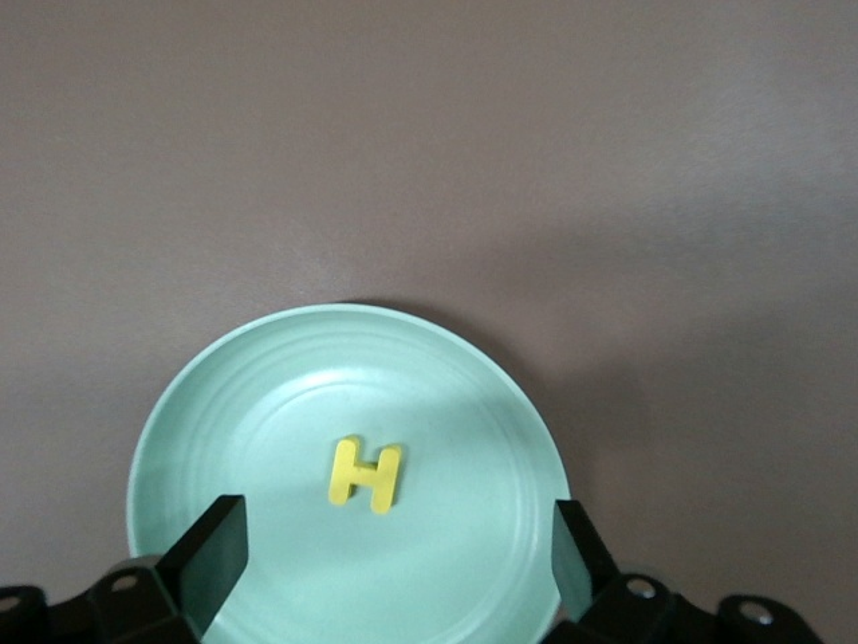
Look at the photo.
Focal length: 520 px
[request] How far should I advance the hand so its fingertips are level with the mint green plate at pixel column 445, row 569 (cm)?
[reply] 7.8 cm ahead.
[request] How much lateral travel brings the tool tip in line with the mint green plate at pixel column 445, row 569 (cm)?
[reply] Just about 1.6 cm right.
